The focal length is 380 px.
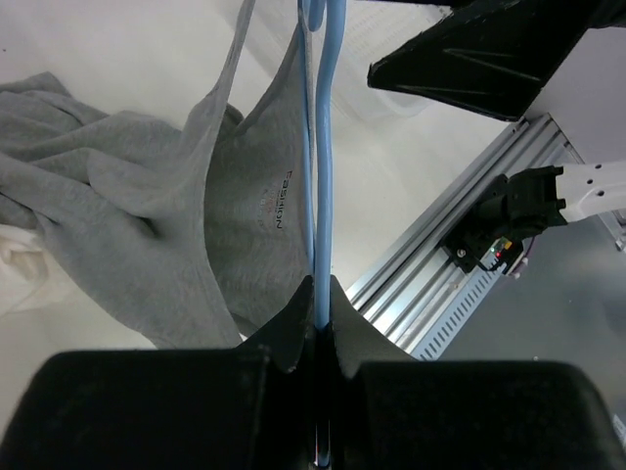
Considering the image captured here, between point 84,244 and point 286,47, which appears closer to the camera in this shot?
point 84,244

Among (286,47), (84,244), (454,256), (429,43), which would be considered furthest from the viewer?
(454,256)

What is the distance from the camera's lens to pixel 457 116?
0.666 metres

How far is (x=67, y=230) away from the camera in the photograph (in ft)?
1.184

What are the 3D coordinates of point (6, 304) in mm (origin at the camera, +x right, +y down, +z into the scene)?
(-291, 64, 353)

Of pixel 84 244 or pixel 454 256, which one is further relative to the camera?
pixel 454 256

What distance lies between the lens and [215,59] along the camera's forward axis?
51.1 cm

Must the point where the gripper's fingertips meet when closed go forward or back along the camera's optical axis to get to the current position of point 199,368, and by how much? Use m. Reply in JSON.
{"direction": "back", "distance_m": 0.116}

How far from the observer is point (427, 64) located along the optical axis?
0.179m

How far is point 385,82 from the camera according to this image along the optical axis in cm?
18.6

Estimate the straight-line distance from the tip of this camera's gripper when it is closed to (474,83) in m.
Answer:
0.126

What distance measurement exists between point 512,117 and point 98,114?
42.2 centimetres

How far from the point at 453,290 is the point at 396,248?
0.382 ft

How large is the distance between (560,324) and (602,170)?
1.052 feet

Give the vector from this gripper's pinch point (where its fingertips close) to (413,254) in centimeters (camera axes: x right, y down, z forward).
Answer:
(14.2, 0.9, 42.5)

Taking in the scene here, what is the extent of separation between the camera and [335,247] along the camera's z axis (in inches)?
20.67

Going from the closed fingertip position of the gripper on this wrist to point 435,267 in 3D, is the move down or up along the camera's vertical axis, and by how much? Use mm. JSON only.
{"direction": "down", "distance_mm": 30}

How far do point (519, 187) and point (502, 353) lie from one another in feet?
0.869

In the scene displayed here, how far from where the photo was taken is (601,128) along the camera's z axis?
711 millimetres

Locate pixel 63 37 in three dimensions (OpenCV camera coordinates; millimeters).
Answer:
(-298, -231, 442)

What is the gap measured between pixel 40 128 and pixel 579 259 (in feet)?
2.825

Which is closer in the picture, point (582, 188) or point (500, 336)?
point (582, 188)

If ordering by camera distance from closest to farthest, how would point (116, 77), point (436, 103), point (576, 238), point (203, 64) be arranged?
1. point (116, 77)
2. point (203, 64)
3. point (436, 103)
4. point (576, 238)

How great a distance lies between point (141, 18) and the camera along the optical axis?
48.2cm

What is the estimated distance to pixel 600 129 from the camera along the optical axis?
71.4cm

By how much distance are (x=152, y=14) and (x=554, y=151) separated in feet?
2.417

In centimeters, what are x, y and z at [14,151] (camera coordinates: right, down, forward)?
(-29.8, -8.3, 37.1)
